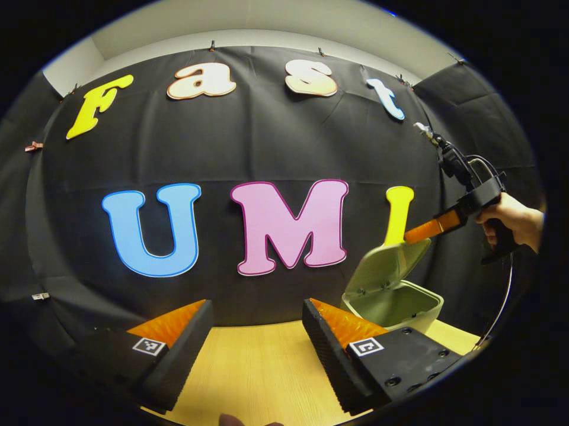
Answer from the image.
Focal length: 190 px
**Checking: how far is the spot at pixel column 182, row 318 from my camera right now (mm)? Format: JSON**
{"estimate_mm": 90}

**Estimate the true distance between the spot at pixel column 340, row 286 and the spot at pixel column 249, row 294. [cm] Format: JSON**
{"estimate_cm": 27.3}

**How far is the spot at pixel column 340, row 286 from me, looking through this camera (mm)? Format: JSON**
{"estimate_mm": 521}

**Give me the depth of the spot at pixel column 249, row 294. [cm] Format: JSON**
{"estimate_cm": 44.7}

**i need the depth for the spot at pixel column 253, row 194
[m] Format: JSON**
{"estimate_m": 0.380}

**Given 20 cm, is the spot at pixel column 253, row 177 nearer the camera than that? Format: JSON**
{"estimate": false}

